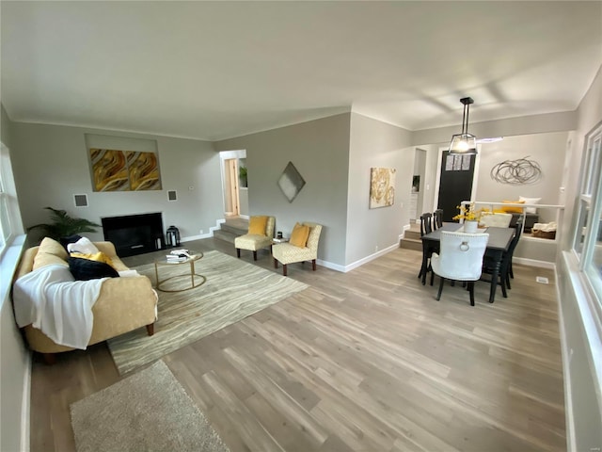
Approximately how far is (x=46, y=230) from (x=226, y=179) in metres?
5.22

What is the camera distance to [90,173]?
193 inches

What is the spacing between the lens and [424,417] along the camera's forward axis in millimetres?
1674

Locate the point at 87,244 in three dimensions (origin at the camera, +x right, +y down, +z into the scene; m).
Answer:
(-2.88, 0.25, 3.33)

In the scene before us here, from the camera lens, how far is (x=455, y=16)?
1593 millimetres

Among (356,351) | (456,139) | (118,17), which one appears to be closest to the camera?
(118,17)

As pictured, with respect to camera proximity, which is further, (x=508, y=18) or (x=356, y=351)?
(x=356, y=351)

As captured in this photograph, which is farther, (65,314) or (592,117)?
(592,117)

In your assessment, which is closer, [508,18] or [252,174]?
[508,18]

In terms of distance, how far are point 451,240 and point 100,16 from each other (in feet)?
12.2

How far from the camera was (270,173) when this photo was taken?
17.3 ft

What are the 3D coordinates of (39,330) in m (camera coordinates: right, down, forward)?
(-2.15, 0.86, 2.02)

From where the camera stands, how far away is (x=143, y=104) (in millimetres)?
3490

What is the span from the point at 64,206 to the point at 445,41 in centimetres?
631

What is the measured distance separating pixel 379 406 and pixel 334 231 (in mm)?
2820

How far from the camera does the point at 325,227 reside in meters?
4.43

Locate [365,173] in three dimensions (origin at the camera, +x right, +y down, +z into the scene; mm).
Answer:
(1127, -913, 4309)

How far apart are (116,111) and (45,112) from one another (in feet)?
3.46

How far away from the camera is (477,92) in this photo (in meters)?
3.02

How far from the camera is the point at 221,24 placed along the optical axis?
65.8 inches

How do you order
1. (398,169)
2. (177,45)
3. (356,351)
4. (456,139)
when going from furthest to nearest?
(398,169) > (456,139) > (356,351) > (177,45)

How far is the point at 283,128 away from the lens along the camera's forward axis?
189 inches

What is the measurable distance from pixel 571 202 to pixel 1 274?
6528mm
